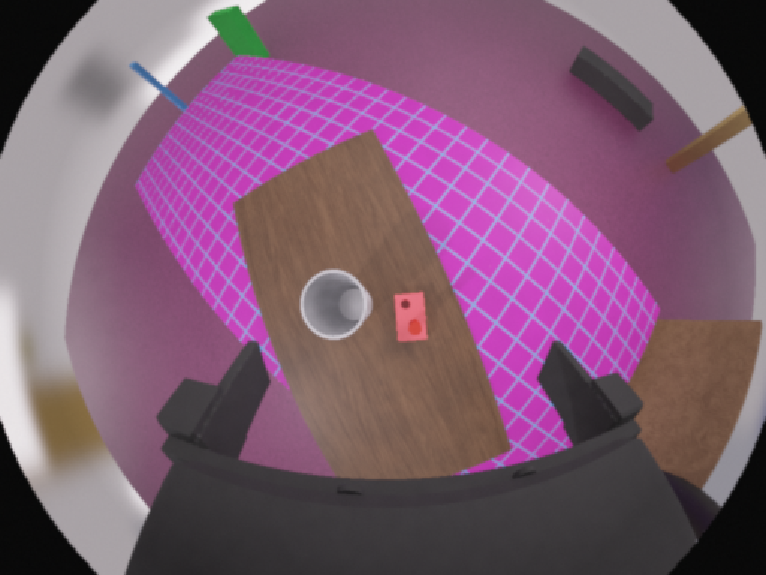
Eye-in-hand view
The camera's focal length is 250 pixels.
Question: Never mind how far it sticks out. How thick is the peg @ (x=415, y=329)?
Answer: 15 mm.

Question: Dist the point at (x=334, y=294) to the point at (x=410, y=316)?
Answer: 111 mm.

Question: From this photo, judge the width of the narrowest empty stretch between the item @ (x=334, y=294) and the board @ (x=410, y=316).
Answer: 34 mm.

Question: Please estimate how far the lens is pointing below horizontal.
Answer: 82°.

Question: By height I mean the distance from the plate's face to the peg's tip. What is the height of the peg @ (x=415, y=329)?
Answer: 66 mm.

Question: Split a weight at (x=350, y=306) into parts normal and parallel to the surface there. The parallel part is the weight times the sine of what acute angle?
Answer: 0°.

